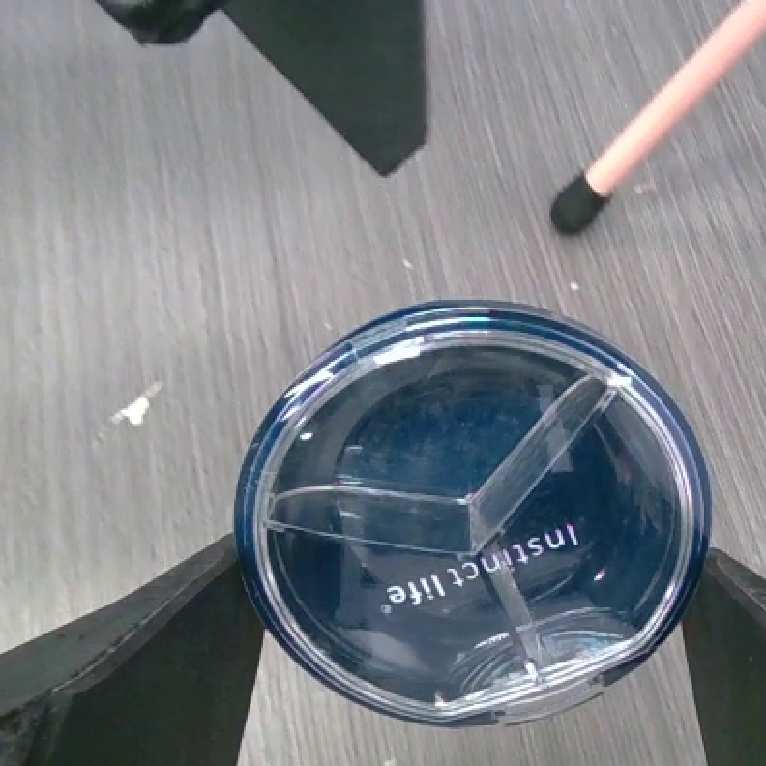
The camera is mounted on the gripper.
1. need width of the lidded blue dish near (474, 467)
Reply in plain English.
Roughly 2.8 inches.
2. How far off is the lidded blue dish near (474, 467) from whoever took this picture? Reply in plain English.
About 5.1 inches from the camera.
